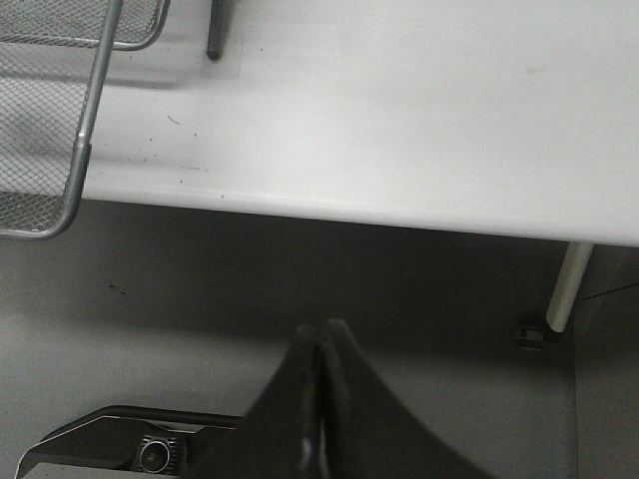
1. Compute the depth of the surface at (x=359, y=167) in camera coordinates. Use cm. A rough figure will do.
35 cm
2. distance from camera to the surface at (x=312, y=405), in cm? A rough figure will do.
8 cm
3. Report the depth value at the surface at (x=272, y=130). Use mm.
364 mm
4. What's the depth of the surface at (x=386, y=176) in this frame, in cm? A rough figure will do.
35 cm
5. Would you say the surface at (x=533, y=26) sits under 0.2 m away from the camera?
no
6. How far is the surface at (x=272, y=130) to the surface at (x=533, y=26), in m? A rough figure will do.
0.22 m
